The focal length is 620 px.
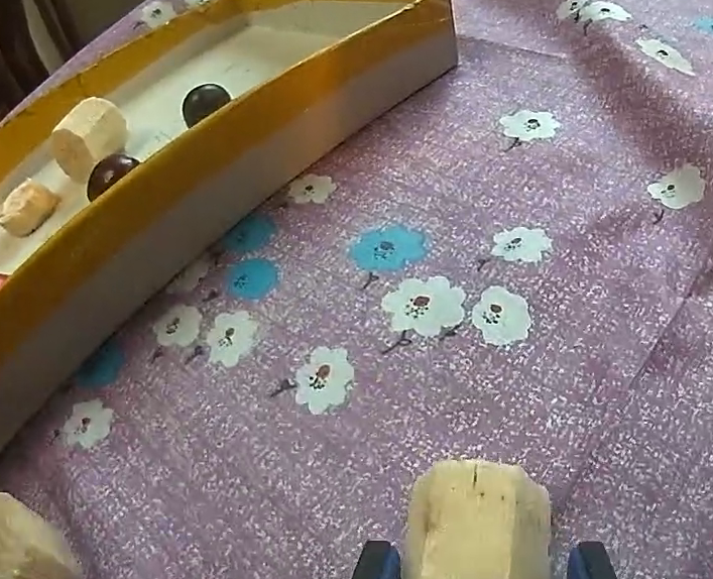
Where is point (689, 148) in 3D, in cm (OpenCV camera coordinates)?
(11.0, -5.2, 18.6)

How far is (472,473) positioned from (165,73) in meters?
0.346

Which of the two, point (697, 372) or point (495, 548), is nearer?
point (495, 548)

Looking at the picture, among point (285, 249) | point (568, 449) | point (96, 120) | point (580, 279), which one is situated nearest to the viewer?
point (568, 449)

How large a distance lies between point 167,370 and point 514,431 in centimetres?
11.2

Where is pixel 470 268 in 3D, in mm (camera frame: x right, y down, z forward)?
(34, -7, 186)

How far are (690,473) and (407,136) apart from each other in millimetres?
170

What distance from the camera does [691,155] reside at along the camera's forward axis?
7.27 inches

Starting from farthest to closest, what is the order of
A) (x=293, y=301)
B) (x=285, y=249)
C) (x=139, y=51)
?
(x=139, y=51), (x=285, y=249), (x=293, y=301)

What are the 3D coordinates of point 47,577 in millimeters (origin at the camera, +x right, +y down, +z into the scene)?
(-83, 67, 132)

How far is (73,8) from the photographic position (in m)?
1.754

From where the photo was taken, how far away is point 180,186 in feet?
0.670

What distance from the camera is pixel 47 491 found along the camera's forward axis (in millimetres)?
174

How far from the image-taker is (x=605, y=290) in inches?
6.65

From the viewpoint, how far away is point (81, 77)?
33.3 centimetres

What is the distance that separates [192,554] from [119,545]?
0.083 ft

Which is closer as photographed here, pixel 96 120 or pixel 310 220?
pixel 310 220

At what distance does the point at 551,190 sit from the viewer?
204mm

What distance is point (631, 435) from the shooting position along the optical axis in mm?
135

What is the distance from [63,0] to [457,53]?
4.187 feet

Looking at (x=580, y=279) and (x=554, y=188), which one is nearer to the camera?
(x=580, y=279)

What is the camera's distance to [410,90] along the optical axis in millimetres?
267

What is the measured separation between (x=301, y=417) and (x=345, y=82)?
0.136 m
